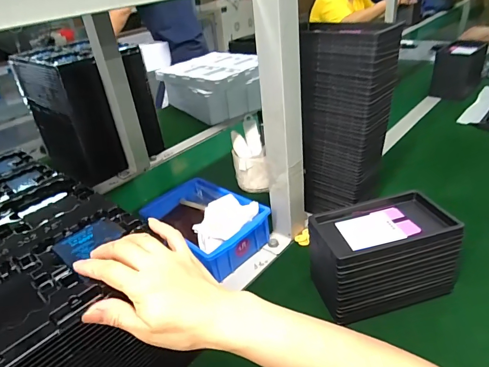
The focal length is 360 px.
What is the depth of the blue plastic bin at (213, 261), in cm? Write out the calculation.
Endpoints: (175, 187), (255, 254)
True span ≈ 17.9 cm
Span in the image = sqrt((255 - 175)^2 + (254 - 187)^2) = 104 px
Depth = focal length * true span / span in the image = 360 * 17.9 / 104 = 62.0 cm
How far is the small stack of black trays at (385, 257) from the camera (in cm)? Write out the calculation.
Endpoints: (310, 274), (463, 236)
True span ≈ 21.0 cm
Span in the image = sqrt((463 - 310)^2 + (274 - 236)^2) = 158 px
Depth = focal length * true span / span in the image = 360 * 21.0 / 158 = 47.8 cm
